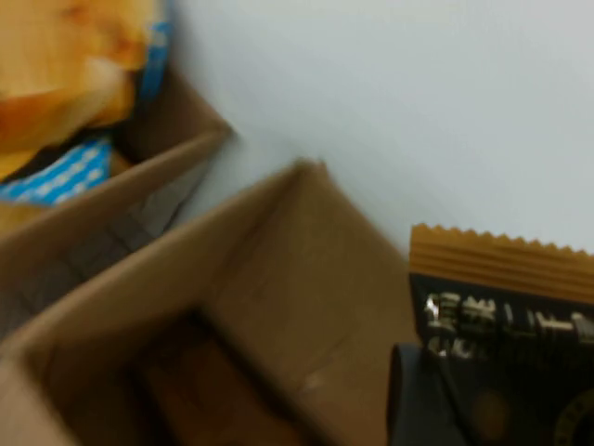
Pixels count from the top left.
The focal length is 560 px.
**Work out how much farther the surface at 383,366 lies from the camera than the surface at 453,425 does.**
About 25.9 cm.

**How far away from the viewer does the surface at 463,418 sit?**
About 10.6 cm.

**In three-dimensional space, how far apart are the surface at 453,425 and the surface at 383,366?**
About 26.6 cm.

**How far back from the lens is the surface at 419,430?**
About 8.4 cm.

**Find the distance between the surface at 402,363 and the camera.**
About 10.4 cm.

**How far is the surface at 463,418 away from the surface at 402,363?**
About 1.6 cm.

